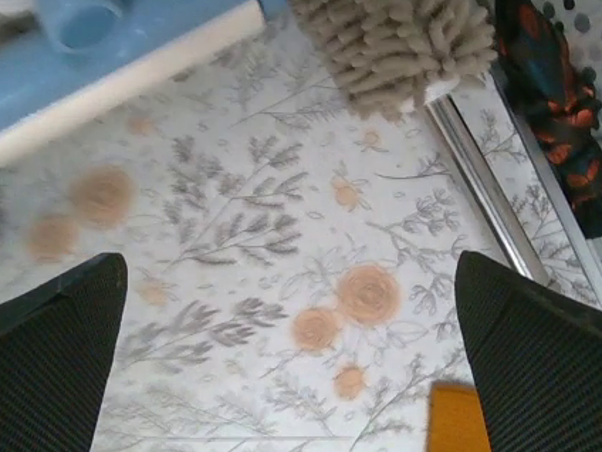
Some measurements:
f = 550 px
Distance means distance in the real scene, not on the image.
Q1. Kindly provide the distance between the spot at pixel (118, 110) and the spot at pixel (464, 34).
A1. Approximately 22.0 centimetres.

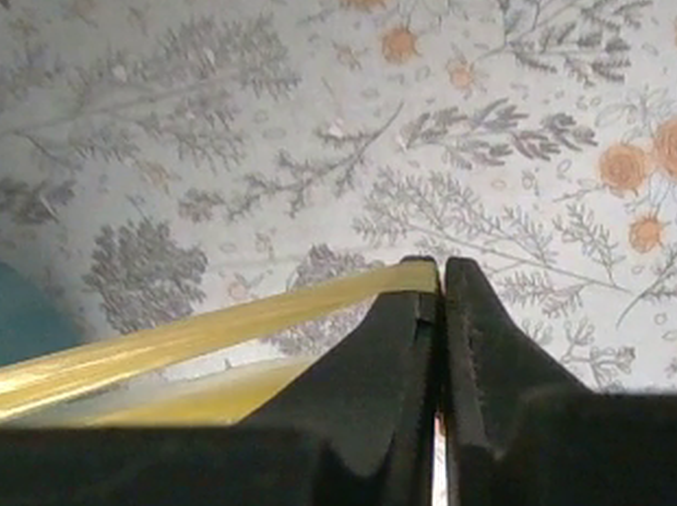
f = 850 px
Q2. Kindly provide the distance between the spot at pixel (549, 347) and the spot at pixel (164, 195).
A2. Approximately 21.6 centimetres.

